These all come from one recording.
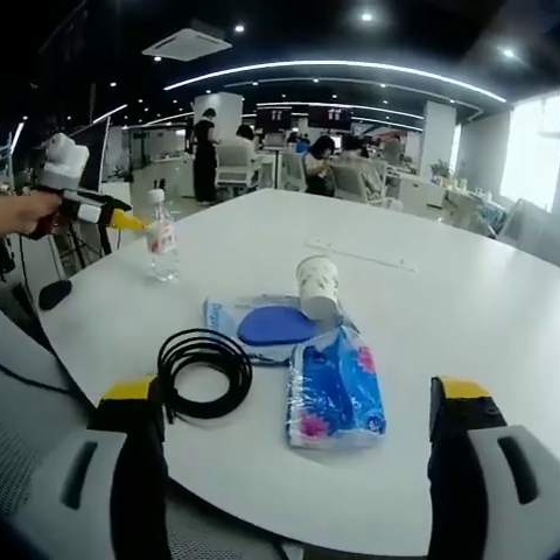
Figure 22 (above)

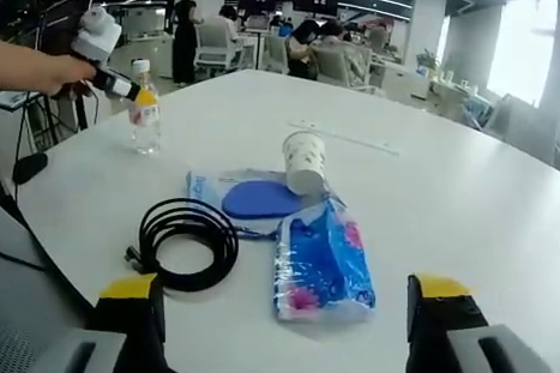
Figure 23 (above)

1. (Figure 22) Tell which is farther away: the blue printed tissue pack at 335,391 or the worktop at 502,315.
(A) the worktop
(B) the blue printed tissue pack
(A)
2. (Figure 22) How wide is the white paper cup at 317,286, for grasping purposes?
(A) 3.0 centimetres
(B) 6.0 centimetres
(B)
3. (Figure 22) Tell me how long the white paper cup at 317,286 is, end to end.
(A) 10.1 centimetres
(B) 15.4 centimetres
(A)
